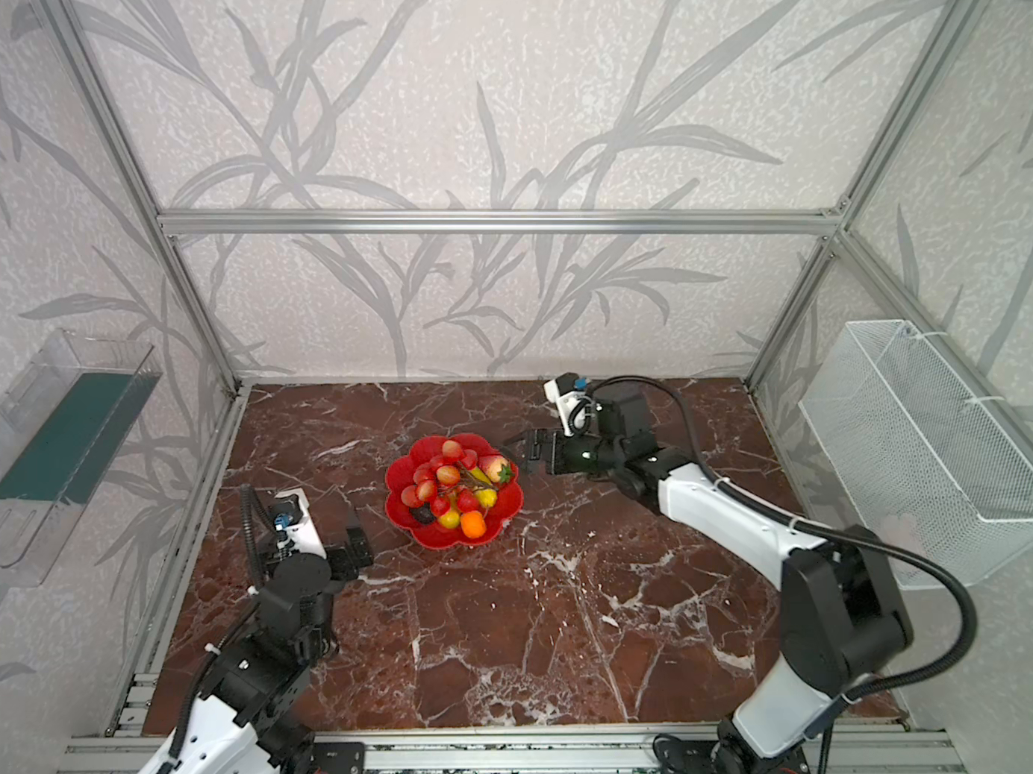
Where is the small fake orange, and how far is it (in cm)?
(472, 523), 95.7 cm
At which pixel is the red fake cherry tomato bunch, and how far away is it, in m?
(439, 485), 0.955 m
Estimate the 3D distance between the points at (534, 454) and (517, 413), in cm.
41.5
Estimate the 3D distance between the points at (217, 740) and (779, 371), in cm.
121.7
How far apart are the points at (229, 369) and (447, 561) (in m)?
0.675
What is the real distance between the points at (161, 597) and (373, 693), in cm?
42.8
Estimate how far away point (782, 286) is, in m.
1.100
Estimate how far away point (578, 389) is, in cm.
80.5
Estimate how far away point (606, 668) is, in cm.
84.8
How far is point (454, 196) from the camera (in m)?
0.953
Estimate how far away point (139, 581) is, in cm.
94.8
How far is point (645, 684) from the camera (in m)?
0.835
